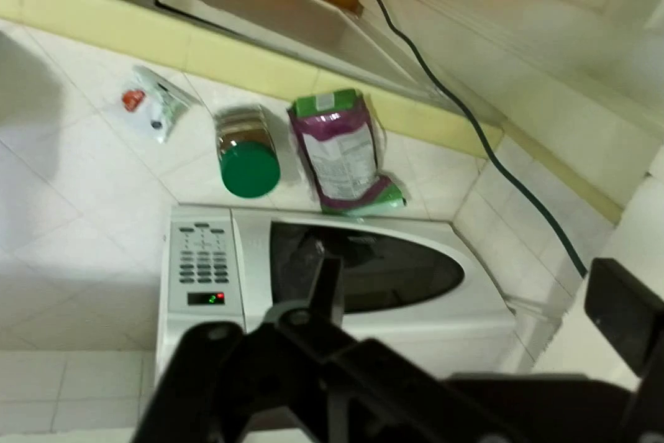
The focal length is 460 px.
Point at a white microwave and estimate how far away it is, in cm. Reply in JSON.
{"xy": [381, 328], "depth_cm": 54.6}
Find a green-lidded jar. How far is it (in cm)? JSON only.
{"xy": [249, 168], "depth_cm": 51.8}
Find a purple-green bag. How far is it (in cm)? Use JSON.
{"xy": [339, 156], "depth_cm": 61.3}
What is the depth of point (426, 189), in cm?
76.1
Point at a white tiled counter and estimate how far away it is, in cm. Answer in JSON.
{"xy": [112, 186], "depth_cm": 60.4}
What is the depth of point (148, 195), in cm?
62.6
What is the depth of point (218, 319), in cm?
47.9
